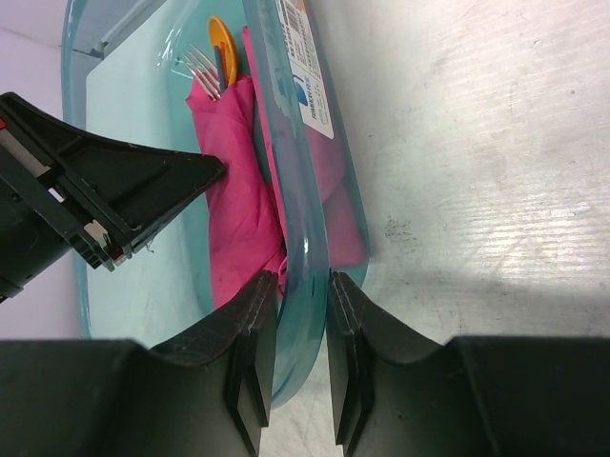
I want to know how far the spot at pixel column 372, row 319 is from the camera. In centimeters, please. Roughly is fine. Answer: 9 cm
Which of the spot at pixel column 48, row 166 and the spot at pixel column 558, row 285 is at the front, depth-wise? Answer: the spot at pixel column 558, row 285
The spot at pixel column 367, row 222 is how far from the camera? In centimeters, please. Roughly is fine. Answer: 22 cm
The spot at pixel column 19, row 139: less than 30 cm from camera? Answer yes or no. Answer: yes
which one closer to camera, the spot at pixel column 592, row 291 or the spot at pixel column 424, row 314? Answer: the spot at pixel column 592, row 291
